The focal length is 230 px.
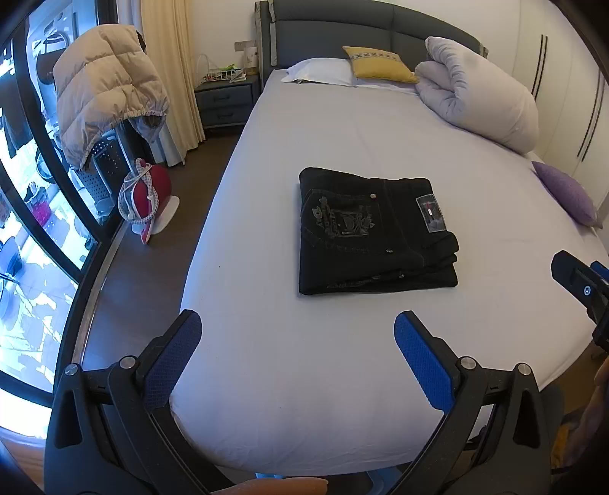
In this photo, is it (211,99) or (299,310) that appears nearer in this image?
(299,310)

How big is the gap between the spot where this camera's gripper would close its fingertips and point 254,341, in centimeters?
15.4

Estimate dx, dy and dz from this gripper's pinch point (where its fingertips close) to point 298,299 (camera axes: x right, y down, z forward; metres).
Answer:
(0.001, 0.031, 0.161)

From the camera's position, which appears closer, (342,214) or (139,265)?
(342,214)

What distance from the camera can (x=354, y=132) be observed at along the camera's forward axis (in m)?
0.609

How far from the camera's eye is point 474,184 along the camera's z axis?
0.477 meters

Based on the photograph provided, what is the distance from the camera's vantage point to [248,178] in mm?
455

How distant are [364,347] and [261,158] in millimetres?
436

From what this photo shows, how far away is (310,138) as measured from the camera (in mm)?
574

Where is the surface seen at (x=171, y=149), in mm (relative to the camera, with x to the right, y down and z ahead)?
(-822, -633, 1281)

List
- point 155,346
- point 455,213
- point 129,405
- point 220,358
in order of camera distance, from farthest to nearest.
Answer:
point 455,213, point 220,358, point 155,346, point 129,405

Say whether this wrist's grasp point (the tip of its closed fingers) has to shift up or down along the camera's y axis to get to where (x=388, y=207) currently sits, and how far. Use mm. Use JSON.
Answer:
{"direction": "up", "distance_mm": 100}

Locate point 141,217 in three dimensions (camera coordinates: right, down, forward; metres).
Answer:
(-0.724, -0.132, 0.913)

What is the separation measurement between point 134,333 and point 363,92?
149.4cm

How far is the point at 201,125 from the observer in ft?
4.712

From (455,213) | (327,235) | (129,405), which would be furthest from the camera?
(455,213)

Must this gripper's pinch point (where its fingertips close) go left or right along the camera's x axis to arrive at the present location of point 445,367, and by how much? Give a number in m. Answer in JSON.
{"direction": "right", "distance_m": 0.052}

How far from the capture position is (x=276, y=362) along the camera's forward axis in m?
0.239

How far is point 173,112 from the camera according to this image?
3.844ft

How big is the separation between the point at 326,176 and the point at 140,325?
35.17 inches

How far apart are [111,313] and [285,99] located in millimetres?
1189

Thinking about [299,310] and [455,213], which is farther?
[455,213]

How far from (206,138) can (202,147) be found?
9.6 cm

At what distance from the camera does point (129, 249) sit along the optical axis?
98.9 centimetres

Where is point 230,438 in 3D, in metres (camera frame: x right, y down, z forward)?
(-0.071, 0.202, 0.180)

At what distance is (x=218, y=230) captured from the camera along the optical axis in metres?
0.366

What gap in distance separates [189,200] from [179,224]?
181mm
